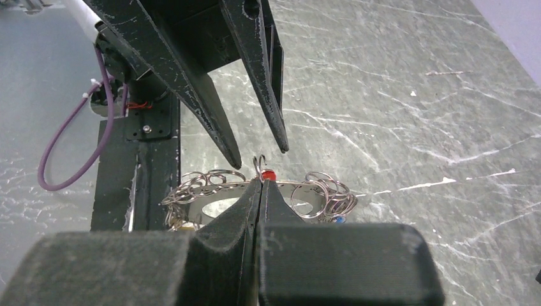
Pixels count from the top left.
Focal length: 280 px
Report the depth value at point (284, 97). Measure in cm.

50.6

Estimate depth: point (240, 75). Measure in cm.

52.4

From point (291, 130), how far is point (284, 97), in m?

0.071

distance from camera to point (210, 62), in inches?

7.6

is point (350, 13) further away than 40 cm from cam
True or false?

True.

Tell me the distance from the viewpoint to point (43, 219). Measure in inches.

14.9

